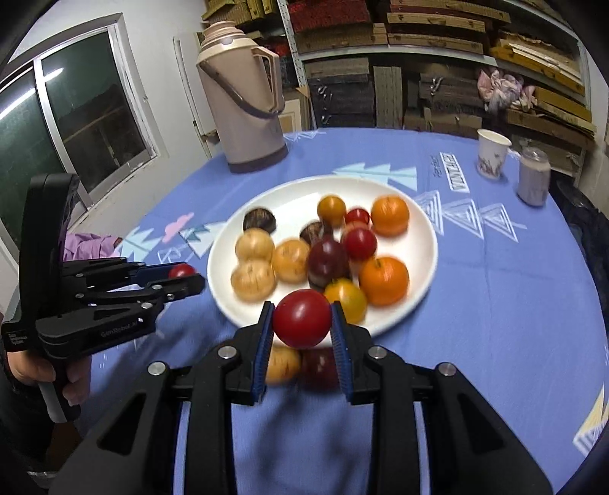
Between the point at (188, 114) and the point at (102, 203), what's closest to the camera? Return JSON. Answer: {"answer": "point at (102, 203)"}
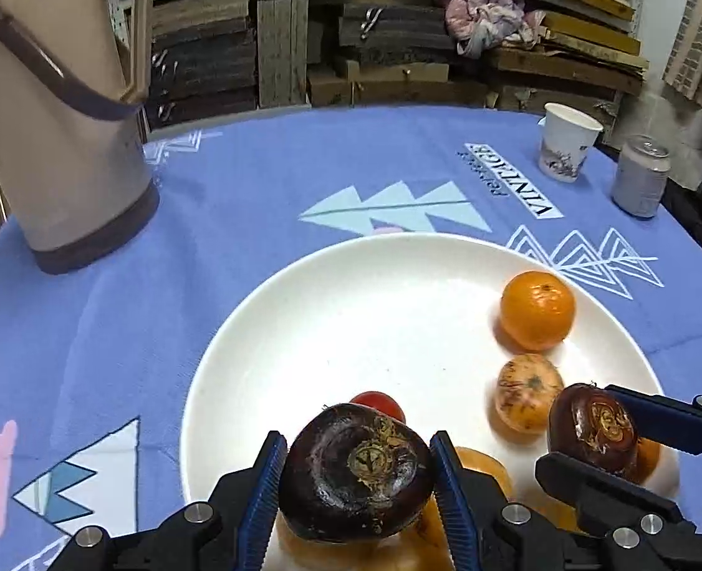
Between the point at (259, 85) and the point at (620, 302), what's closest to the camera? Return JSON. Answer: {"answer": "point at (620, 302)"}
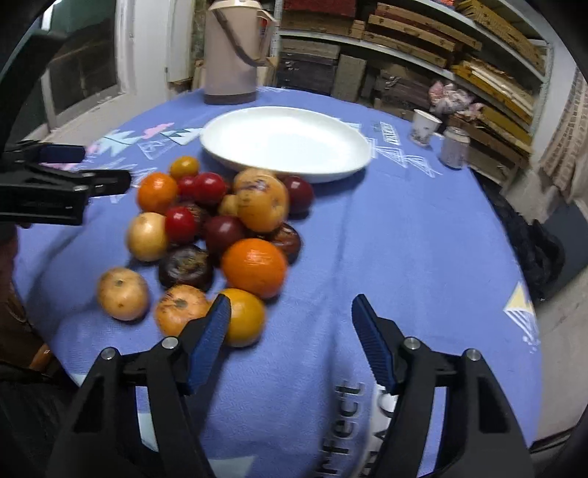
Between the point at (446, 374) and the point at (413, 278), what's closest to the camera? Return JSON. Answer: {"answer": "point at (446, 374)"}
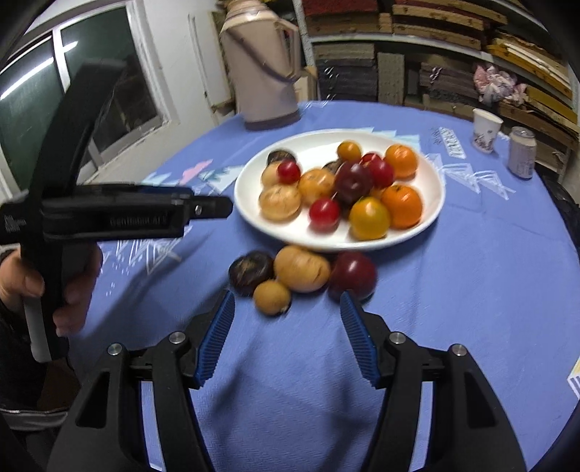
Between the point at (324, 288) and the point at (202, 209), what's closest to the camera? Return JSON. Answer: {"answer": "point at (202, 209)"}
